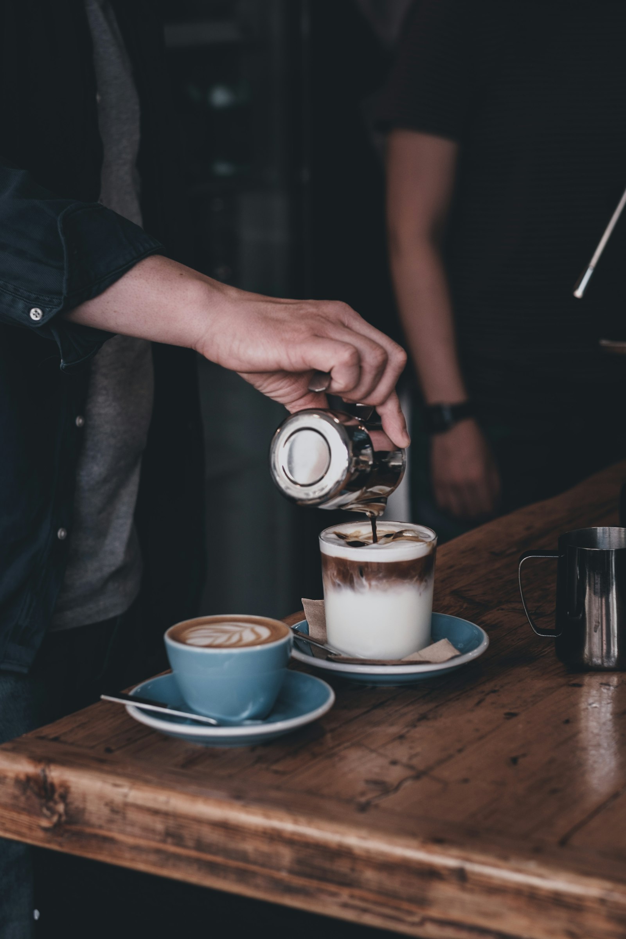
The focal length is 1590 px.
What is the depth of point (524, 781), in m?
1.084
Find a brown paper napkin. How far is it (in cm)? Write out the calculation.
Pixel: (321, 637)
Edges: (310, 627), (460, 653)
Size in pixels = sqrt((460 - 310)^2 + (653 - 627)^2) = 152 px
Physical size ≈ 12.2 cm
Depth = focal length * physical size / size in pixels = 1590 * 12.2 / 152 = 127.6 cm
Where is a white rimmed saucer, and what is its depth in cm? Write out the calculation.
Pixel: (278, 723)
Edges: (132, 716), (332, 704)
Size in pixels = sqrt((332 - 132)^2 + (716 - 704)^2) = 200 px
Physical size ≈ 14.7 cm
Depth = focal length * physical size / size in pixels = 1590 * 14.7 / 200 = 116.9 cm
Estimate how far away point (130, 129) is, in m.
1.756
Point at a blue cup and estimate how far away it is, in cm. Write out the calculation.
Pixel: (230, 668)
Edges: (171, 666), (285, 670)
Size in pixels = sqrt((285 - 171)^2 + (670 - 666)^2) = 114 px
Physical size ≈ 8.2 cm
Depth = focal length * physical size / size in pixels = 1590 * 8.2 / 114 = 114.4 cm
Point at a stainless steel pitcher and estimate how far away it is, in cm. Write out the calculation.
Pixel: (333, 462)
Edges: (271, 441), (399, 484)
Size in pixels = sqrt((399 - 271)^2 + (484 - 441)^2) = 135 px
Physical size ≈ 10.3 cm
Depth = focal length * physical size / size in pixels = 1590 * 10.3 / 135 = 121.3 cm
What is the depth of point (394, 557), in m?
1.238
